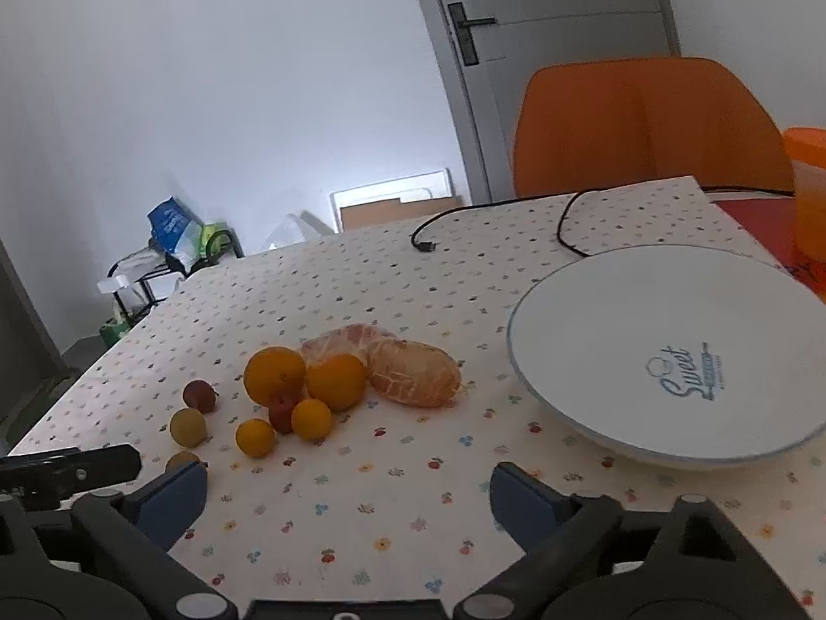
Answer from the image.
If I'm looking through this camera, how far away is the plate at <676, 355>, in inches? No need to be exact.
10 in

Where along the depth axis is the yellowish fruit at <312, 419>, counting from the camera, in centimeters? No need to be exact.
28 cm

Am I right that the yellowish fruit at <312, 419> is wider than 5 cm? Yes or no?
no

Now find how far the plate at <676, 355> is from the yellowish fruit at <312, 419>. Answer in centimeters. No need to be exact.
22 cm

